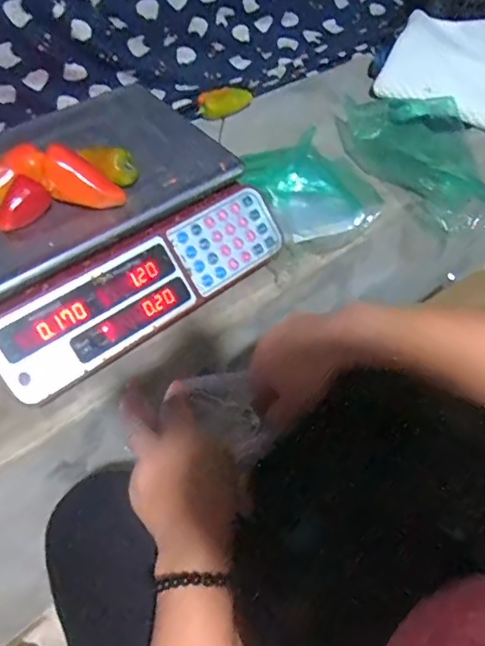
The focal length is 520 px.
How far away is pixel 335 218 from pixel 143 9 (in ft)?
1.33

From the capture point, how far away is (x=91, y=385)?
0.54 meters

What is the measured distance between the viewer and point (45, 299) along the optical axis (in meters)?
0.50

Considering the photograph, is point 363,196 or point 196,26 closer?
point 363,196

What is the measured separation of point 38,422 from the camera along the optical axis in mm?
510

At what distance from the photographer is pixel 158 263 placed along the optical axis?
1.807ft

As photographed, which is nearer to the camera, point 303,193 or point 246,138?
point 303,193

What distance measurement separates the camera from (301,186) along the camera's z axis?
700 millimetres

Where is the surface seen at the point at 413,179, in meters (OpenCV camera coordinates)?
(0.243, -0.204, 0.732)

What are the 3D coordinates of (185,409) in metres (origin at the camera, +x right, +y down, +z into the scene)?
(-0.045, 0.069, 0.408)

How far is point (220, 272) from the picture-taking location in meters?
0.58

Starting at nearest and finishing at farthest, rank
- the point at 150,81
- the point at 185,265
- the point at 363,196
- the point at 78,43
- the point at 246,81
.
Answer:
the point at 185,265, the point at 363,196, the point at 78,43, the point at 150,81, the point at 246,81

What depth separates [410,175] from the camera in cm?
73.2

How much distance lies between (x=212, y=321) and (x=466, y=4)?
83.7 cm

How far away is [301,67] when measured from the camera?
3.087 feet

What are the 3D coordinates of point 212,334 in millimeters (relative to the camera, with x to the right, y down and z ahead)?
(-35, 13, 604)

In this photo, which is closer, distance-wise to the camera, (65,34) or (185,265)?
(185,265)

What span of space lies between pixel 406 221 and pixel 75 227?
17.72 inches

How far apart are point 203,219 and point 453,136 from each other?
19.34 inches

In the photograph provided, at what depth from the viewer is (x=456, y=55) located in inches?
34.79

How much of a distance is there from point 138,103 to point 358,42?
552 millimetres

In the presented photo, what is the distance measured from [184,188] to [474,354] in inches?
13.74

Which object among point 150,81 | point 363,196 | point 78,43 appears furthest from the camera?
point 150,81
